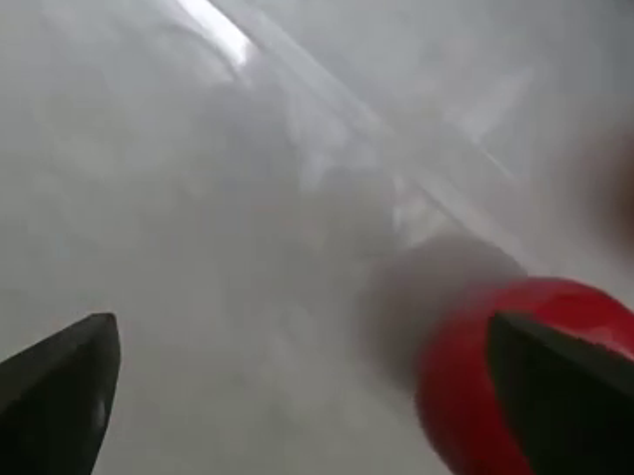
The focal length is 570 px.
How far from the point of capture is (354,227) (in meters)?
0.196

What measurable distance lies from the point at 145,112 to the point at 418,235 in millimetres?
100

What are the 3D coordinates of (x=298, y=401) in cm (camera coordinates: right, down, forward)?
(-0.7, 5.8, 20.2)

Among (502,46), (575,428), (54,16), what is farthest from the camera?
(502,46)

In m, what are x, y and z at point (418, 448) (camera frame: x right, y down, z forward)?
(0.036, 0.077, 0.211)

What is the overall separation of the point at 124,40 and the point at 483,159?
12.4 centimetres

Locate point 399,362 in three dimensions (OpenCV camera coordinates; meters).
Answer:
(0.029, 0.044, 0.205)

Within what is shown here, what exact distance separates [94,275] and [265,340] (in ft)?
0.206

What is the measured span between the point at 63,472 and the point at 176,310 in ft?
0.374

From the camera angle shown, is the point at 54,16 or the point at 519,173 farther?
the point at 519,173

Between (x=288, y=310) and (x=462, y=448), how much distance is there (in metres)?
0.070

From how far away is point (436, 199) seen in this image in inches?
7.79

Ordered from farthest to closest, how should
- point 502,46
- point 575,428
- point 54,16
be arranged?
point 502,46, point 54,16, point 575,428

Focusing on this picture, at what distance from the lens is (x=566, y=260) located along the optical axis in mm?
207

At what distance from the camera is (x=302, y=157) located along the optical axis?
189 mm

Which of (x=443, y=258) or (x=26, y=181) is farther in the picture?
(x=443, y=258)

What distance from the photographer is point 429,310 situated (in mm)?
204

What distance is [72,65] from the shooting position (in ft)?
0.573

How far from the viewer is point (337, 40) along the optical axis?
7.29 inches

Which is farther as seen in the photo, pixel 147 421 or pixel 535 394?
pixel 147 421

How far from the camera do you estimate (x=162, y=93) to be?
0.180m

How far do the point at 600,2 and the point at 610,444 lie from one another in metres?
0.163

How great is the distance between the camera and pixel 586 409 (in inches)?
3.31
